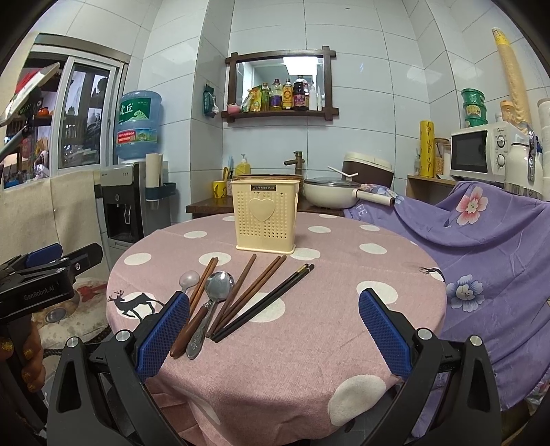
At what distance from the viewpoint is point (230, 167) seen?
4.457ft

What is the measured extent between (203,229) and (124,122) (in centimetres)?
79.4

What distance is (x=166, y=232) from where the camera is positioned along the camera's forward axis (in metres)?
0.594

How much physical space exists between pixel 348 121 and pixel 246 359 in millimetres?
1385

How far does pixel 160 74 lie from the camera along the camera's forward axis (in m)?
0.903

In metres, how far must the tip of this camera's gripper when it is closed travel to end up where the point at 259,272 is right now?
0.251

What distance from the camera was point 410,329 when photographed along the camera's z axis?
0.068 meters

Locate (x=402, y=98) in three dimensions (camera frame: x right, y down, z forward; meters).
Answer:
(0.868, -0.902, 1.027)

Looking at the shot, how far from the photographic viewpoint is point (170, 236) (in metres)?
0.560

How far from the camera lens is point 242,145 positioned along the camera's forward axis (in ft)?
4.428

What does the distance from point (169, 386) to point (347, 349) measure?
19.7cm

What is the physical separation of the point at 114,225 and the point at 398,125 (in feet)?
6.130

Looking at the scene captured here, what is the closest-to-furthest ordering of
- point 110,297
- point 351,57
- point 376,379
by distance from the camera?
point 376,379 → point 110,297 → point 351,57

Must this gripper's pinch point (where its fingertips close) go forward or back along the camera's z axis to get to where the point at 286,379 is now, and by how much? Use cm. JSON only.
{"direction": "forward", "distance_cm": 3.2}

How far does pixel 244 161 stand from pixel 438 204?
1.159m

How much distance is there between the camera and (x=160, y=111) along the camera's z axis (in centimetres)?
93.7

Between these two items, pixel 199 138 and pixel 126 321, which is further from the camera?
pixel 199 138

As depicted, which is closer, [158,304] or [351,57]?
[158,304]

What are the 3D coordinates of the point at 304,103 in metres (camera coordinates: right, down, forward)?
(0.175, -0.759, 1.086)

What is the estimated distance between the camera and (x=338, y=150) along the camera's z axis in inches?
48.90

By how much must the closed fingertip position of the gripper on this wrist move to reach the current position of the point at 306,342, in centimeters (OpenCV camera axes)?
(3.4, 8.8, 8.2)

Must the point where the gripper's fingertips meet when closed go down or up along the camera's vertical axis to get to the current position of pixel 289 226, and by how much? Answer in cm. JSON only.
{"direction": "up", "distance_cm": 4.6}

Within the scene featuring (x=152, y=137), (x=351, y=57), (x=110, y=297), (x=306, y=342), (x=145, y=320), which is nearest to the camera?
(x=145, y=320)

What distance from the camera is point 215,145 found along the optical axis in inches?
50.09

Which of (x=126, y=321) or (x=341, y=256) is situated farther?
(x=341, y=256)

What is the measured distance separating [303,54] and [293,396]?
63.72 inches

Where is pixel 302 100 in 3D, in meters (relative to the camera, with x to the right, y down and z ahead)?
(0.166, -0.783, 1.079)
